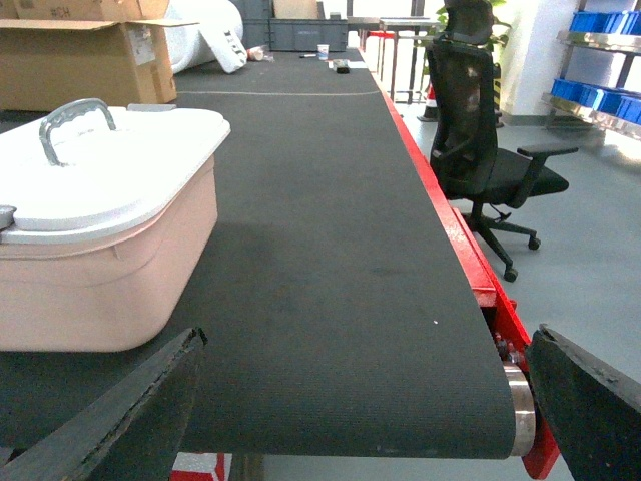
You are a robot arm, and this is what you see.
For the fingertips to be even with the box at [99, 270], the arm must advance 0.18 m.
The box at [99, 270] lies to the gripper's left.
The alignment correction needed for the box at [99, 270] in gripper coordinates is 0.18 m left and 0.10 m down.
